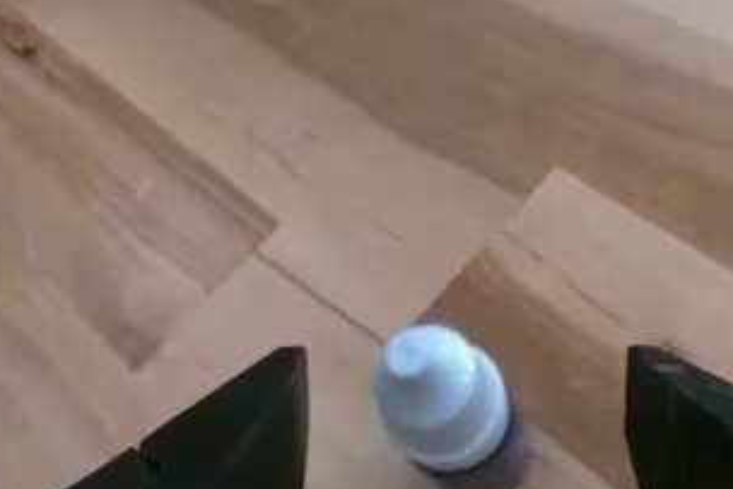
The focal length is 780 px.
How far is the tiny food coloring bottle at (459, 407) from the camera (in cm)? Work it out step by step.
Real span ~ 1.7 cm
Edge pixels: (408, 458), (499, 368)
Apparent span = sqrt((499 - 408)**2 + (458 - 368)**2) = 128 px
Depth = focal length * real span / apparent span = 780 * 1.7 / 128 = 10.4 cm
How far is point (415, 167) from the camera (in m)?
0.17
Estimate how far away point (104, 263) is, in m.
0.17
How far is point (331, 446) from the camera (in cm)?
14.1
